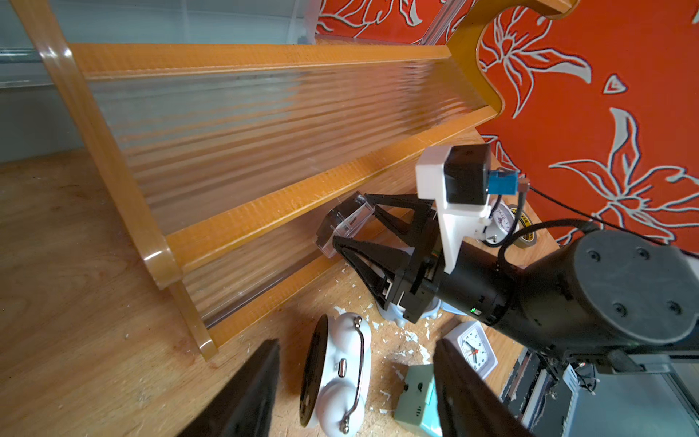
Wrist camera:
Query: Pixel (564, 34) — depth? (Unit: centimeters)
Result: 59.7
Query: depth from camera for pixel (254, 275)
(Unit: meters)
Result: 0.281
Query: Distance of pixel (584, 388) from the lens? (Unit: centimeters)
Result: 46.1
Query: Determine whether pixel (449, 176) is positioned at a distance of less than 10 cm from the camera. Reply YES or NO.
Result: NO
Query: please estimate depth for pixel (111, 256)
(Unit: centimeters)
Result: 23.3
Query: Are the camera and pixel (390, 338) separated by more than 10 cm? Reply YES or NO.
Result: YES
